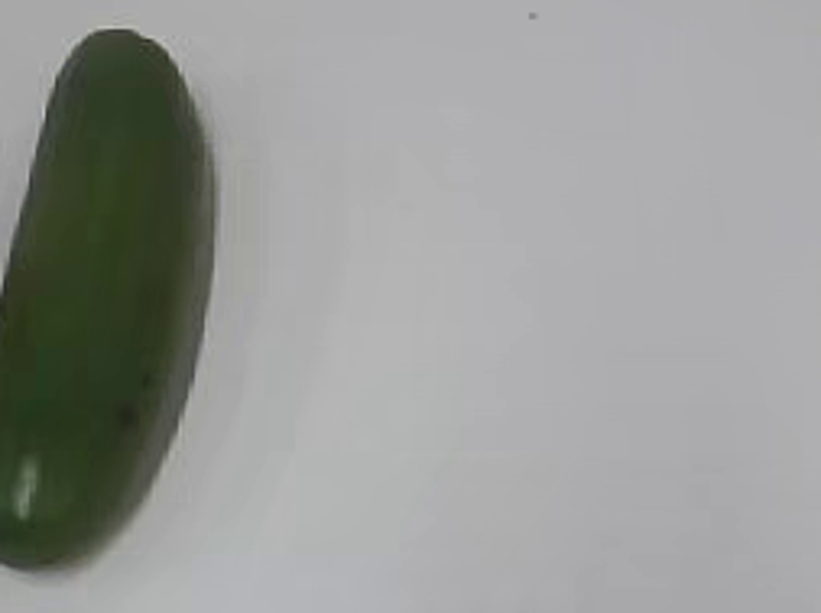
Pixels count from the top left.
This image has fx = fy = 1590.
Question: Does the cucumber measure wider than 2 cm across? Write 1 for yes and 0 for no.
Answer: 1

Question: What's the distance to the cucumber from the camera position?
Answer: 39.8 cm.

